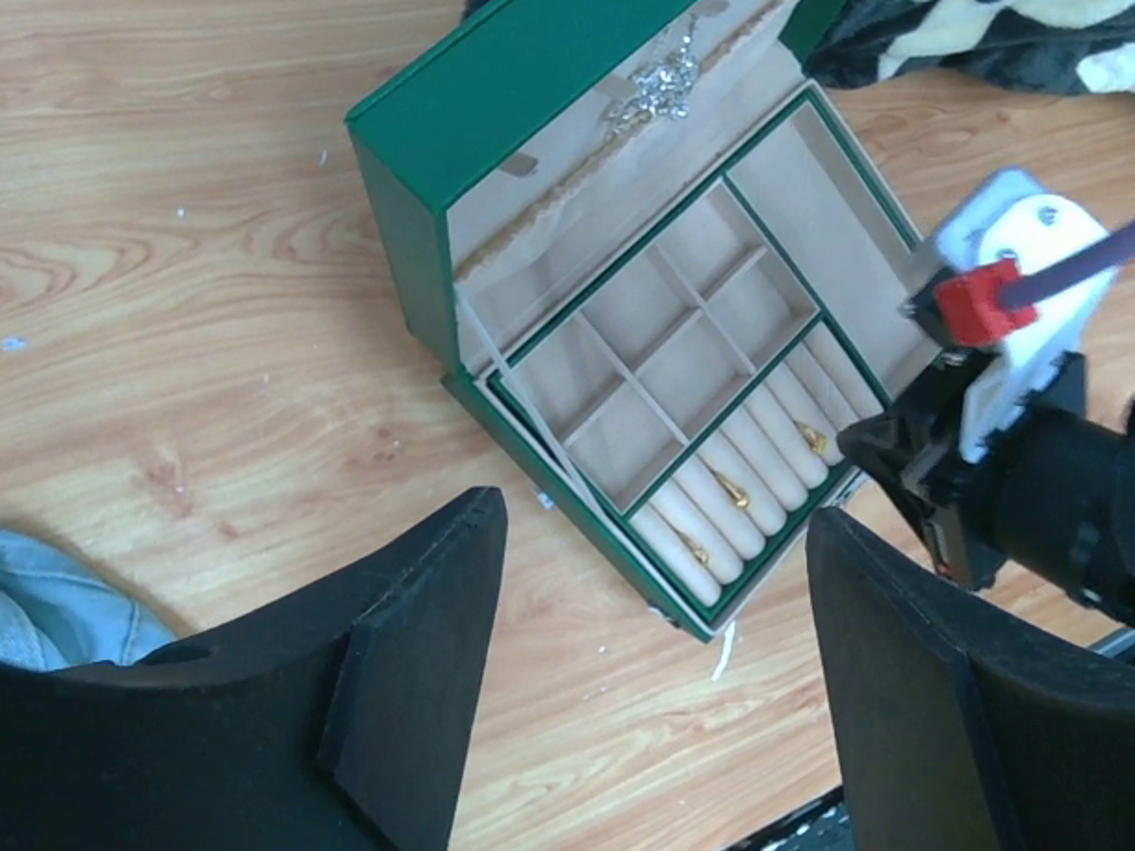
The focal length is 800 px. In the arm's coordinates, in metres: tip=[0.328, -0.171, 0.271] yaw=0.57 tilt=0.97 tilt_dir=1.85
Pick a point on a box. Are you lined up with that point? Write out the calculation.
Box: pixel (651, 234)
Going straight down, the gripper lands at: (454, 466)
Offset right in the picture ≈ 0.076 m
Offset up in the picture ≈ 0.107 m
Picture right, in the arm's axes = (cos(yaw), sin(yaw)) = (cos(0.57), sin(0.57)) = (0.842, 0.540)
Picture up, in the arm's axes = (-sin(yaw), cos(yaw)) = (-0.540, 0.842)
Move = offset right × picture right + offset up × picture up = 0.076 × (0.842, 0.540) + 0.107 × (-0.540, 0.842) = (0.006, 0.131) m
Target = tip + move = (0.328, -0.171) + (0.006, 0.131) = (0.334, -0.040) m
Length of the move = √(0.006² + 0.131²) = 0.131 m
Lined up (within 0.02 m)? 0.131 ≥ 0.02, so no
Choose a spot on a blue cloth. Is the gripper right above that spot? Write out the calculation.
Blue cloth: pixel (2, 596)
Going straight down, the gripper lands at: (454, 466)
Offset right in the picture ≈ -0.170 m
Offset up in the picture ≈ -0.049 m
Picture right, in the arm's axes = (cos(yaw), sin(yaw)) = (cos(0.57), sin(0.57)) = (0.842, 0.540)
Picture up, in the arm's axes = (-sin(yaw), cos(yaw)) = (-0.540, 0.842)
Move = offset right × picture right + offset up × picture up = -0.170 × (0.842, 0.540) + (-0.049) × (-0.540, 0.842) = (-0.117, -0.133) m
Target = tip + move = (0.328, -0.171) + (-0.117, -0.133) = (0.211, -0.304) m
Length of the move = √((-0.117)² + (-0.133)²) = 0.177 m
Lined up (within 0.02 m)? 0.177 ≥ 0.02, so no
